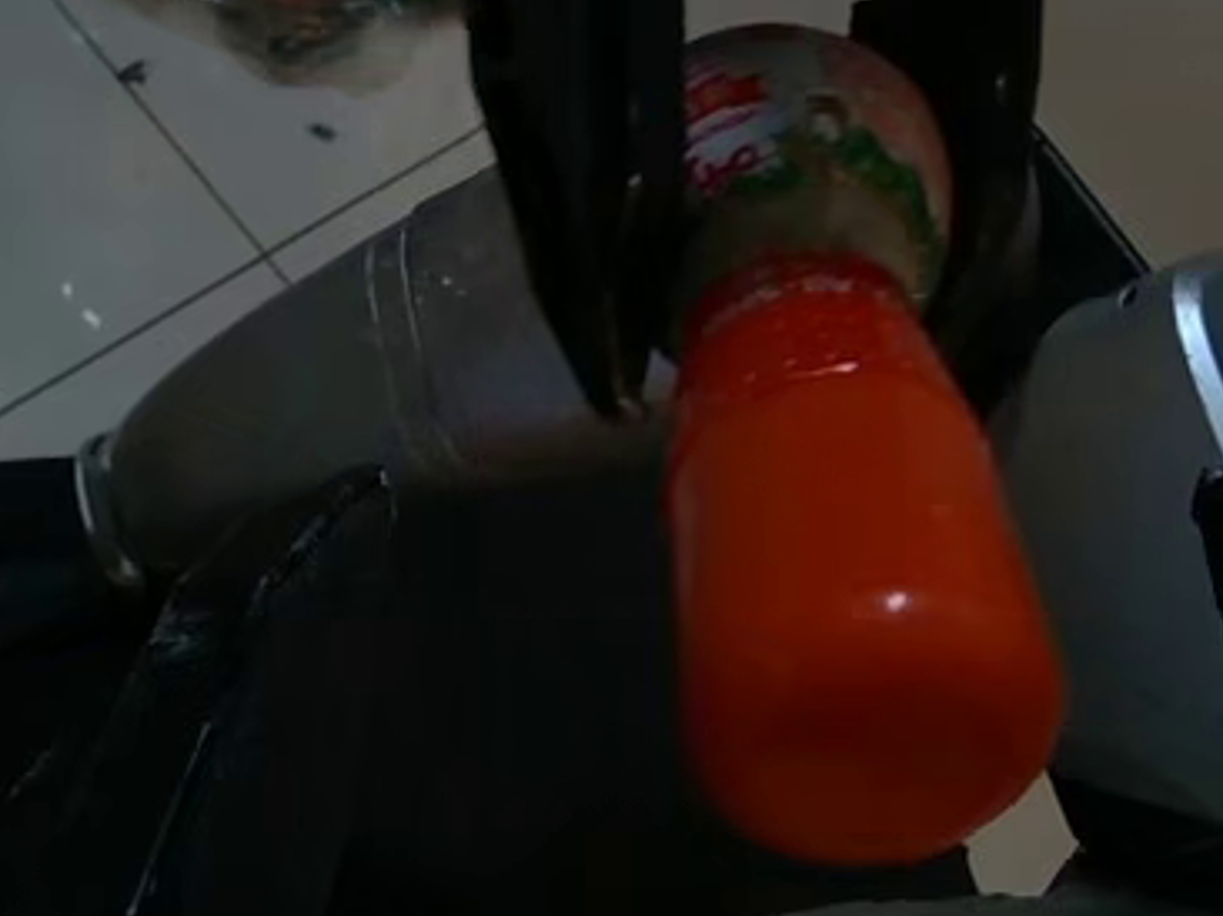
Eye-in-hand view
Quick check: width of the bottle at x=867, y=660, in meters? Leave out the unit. 0.026
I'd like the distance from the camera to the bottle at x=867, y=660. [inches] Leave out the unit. 3.4
